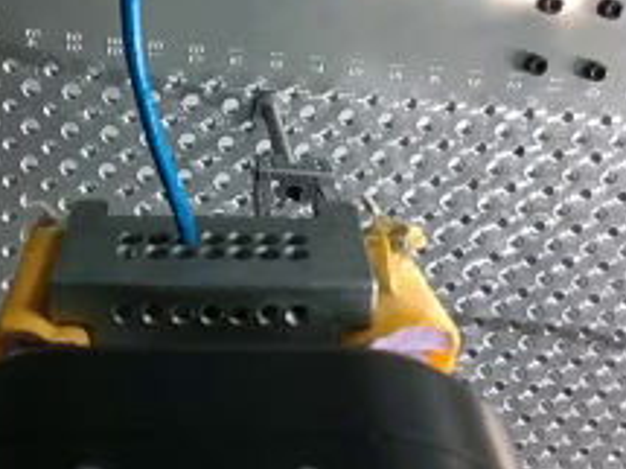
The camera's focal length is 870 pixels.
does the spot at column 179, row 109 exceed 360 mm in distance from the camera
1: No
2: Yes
2
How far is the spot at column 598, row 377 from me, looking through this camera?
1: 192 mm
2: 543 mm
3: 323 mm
2
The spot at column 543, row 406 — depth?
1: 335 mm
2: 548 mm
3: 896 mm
2
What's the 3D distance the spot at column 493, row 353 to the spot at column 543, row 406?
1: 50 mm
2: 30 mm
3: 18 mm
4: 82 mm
1
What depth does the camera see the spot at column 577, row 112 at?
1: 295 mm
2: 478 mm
2
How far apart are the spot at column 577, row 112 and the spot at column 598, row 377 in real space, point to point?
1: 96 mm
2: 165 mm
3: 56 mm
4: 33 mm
2
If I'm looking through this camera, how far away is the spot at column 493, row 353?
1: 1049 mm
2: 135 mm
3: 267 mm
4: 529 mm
4
